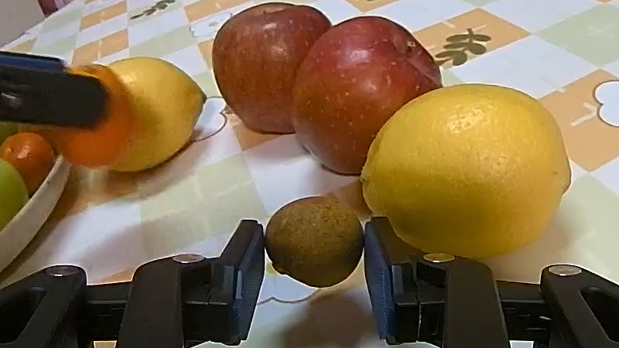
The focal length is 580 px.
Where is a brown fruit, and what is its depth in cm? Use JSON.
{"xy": [261, 47], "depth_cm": 25.1}
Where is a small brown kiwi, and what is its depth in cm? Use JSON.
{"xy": [312, 242], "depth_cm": 13.8}
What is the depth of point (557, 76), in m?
0.26
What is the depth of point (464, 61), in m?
0.29
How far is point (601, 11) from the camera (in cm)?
29.9
